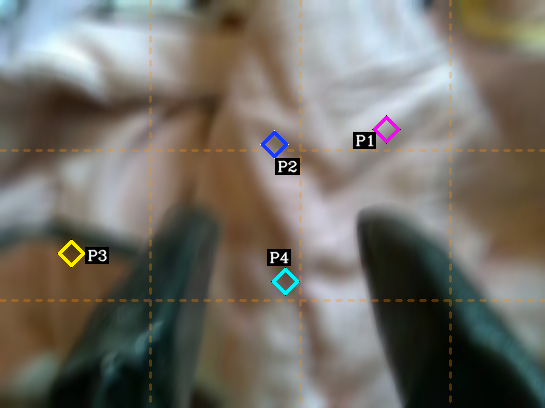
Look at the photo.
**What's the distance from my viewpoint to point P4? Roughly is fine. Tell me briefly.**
Looks like 17 centimetres.

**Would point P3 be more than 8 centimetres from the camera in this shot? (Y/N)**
Y

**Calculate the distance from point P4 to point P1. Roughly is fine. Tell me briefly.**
Just about 10 centimetres.

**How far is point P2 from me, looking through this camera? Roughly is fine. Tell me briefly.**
16 centimetres.

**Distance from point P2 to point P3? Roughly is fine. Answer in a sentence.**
They're about 12 centimetres apart.

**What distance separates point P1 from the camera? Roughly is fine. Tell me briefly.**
Looks like 19 centimetres.

